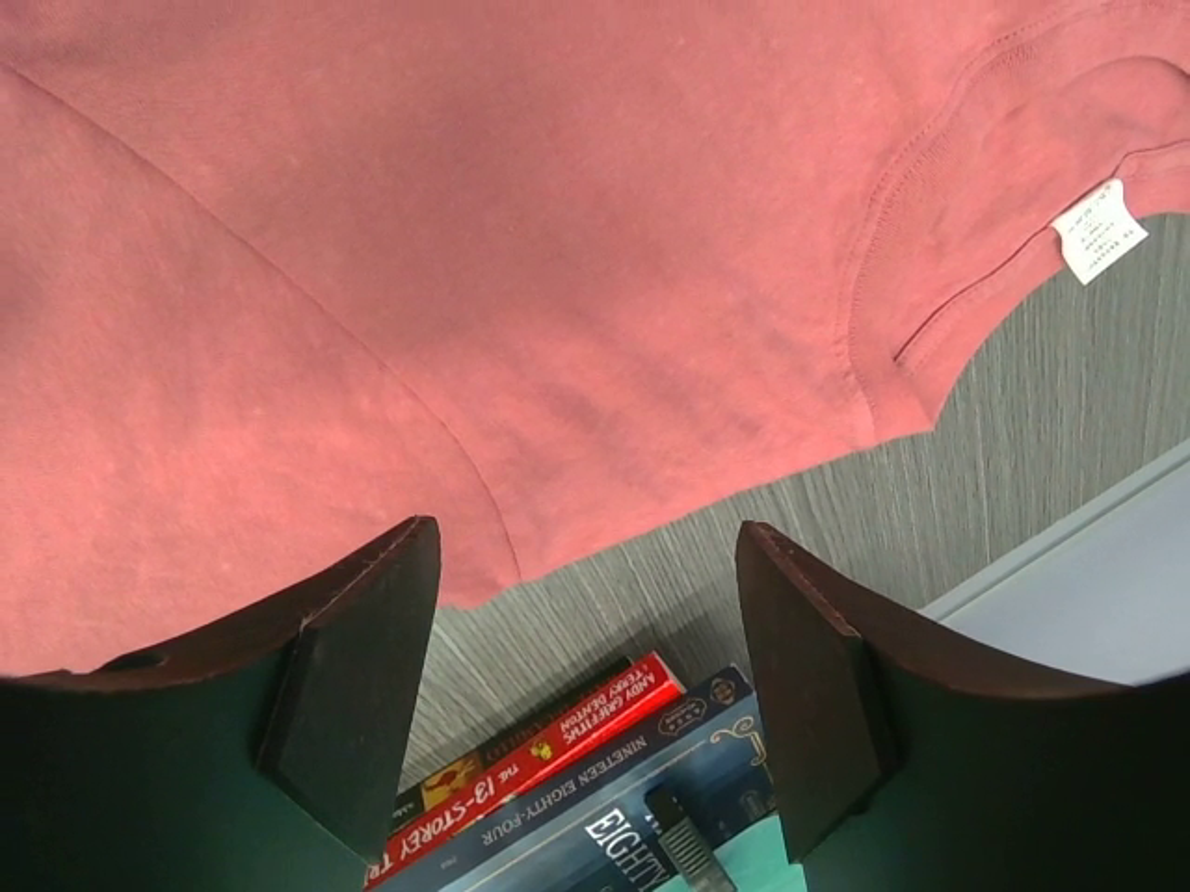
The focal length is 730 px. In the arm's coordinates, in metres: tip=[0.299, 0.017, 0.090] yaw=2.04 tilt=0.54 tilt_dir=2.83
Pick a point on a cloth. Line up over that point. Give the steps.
Cloth: pixel (547, 277)
Where the gripper would land: (489, 392)
Offset right in the image ≈ 0.019 m
Offset up in the image ≈ 0.032 m
Image right, in the arm's axes = (cos(yaw), sin(yaw)) = (cos(2.04), sin(2.04)) = (-0.452, 0.892)
Image up, in the arm's axes = (-sin(yaw), cos(yaw)) = (-0.892, -0.452)
Move = offset right · image right + offset up · image up = 0.019 · (-0.452, 0.892) + 0.032 · (-0.892, -0.452) = (-0.037, 0.002) m
New position = tip + move = (0.299, 0.017) + (-0.037, 0.002) = (0.262, 0.019) m
Length of the move = √((-0.037)² + 0.002²) = 0.037 m
Lined up already (within 0.02 m)? 0.037 ≥ 0.02, so no
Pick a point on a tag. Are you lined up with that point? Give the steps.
Tag: pixel (1097, 231)
Where the gripper would land: (489, 392)
Offset right in the image ≈ 0.217 m
Offset up in the image ≈ 0.032 m
Image right, in the arm's axes = (cos(yaw), sin(yaw)) = (cos(2.04), sin(2.04)) = (-0.452, 0.892)
Image up, in the arm's axes = (-sin(yaw), cos(yaw)) = (-0.892, -0.452)
Move = offset right · image right + offset up · image up = 0.217 · (-0.452, 0.892) + 0.032 · (-0.892, -0.452) = (-0.127, 0.179) m
New position = tip + move = (0.299, 0.017) + (-0.127, 0.179) = (0.172, 0.196) m
Length of the move = √((-0.127)² + 0.179²) = 0.219 m
Lined up (within 0.02 m)? 0.219 ≥ 0.02, so no
